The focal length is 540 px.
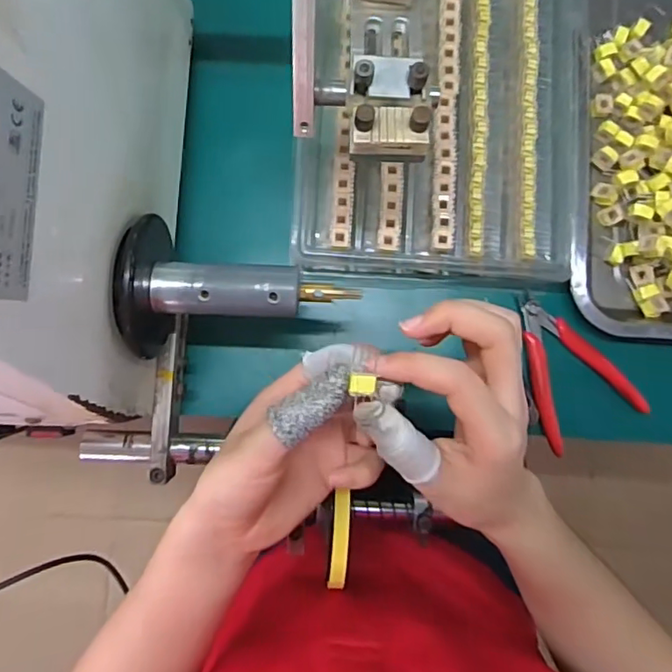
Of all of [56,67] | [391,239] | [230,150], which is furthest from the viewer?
[230,150]

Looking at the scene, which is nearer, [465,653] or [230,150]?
[465,653]

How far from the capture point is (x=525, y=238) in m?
0.40

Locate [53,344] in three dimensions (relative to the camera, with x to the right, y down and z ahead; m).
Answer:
(-0.122, 0.002, 0.236)

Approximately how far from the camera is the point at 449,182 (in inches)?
15.58

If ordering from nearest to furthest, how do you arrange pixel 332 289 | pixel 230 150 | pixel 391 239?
pixel 332 289
pixel 391 239
pixel 230 150

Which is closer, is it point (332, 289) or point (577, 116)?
point (332, 289)

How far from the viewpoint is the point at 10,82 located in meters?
0.18

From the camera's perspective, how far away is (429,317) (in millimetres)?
254

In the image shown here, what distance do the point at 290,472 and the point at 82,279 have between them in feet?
0.49

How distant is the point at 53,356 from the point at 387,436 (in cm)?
15.1

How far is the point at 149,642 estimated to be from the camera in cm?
34.2

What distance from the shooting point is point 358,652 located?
32.5 cm

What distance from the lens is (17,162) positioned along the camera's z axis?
0.20 meters

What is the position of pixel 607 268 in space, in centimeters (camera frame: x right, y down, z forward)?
(22.3, -5.9, 44.6)

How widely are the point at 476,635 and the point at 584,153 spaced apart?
1.169 ft

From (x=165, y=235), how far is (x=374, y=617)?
0.905ft

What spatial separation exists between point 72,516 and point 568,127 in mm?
1074

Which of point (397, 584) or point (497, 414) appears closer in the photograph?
point (497, 414)

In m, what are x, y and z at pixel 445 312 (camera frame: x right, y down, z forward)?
(0.051, -0.013, 0.253)

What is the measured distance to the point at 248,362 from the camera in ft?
1.56

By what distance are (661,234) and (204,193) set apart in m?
0.37

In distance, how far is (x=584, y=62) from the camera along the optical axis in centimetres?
42.0
